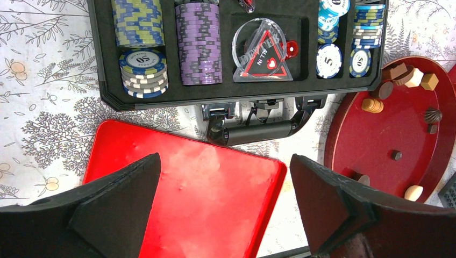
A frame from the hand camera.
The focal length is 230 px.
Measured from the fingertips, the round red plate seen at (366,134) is 331 mm away.
